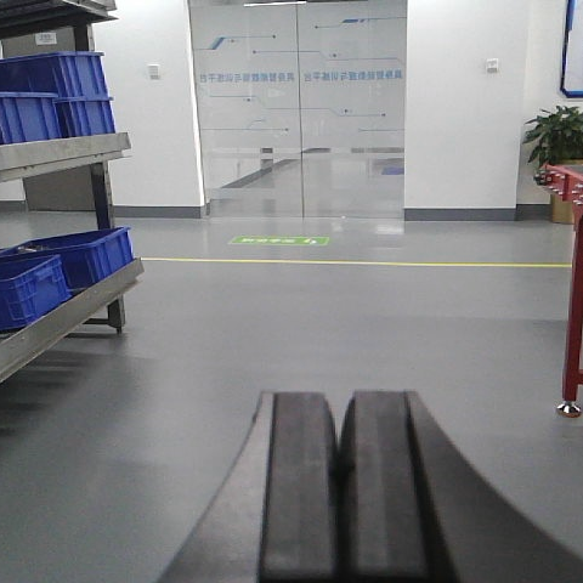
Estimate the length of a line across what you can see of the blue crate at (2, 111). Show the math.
True span ≈ 14.2 cm
Edge pixels: (0, 93), (6, 143)
Span in the image = √((6 - 0)² + (143 - 93)²) = 50 px
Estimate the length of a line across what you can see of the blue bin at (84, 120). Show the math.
True span ≈ 13.4 cm
Edge pixels: (83, 97), (86, 135)
Span in the image = √((86 - 83)² + (135 - 97)²) = 38 px
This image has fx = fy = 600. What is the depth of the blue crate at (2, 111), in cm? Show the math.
Distance from the camera = focal length · true span / span in the image = 600 · 14.2 / 50 = 170.4 cm
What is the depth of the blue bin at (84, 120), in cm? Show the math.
Distance from the camera = focal length · true span / span in the image = 600 · 13.4 / 38 = 211.6 cm
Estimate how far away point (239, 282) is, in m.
3.49
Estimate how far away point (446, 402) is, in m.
2.08
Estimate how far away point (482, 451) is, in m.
1.79
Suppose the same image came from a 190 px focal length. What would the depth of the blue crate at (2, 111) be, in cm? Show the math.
Distance from the camera = focal length · true span / span in the image = 190 · 14.2 / 50 = 54.0 cm
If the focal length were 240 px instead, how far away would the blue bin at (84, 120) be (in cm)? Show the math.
Distance from the camera = focal length · true span / span in the image = 240 · 13.4 / 38 = 84.6 cm
